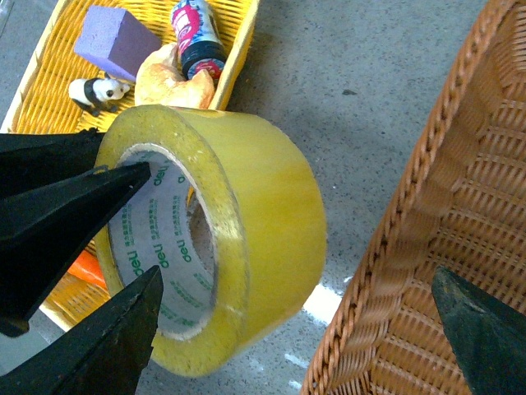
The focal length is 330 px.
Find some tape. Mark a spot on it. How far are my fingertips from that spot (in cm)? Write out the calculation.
Where the fingertips would meet: at (289, 275), depth ~ 10.0 cm
Tape: at (246, 206), depth ~ 10.5 cm
Ahead = object depth - fingertip depth = 10.5 - 10.0 = 0.5 cm
Right of the fingertips ~ -1.3 cm
Down from the fingertips ~ -2.1 cm
Total distance = sqrt(ahead**2 + right**2 + down**2) = sqrt(0.5**2 + (-1.3)**2 + (-2.1)**2) = 2.5 cm
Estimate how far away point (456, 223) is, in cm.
24.6
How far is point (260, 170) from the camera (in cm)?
11.5
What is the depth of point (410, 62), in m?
0.286
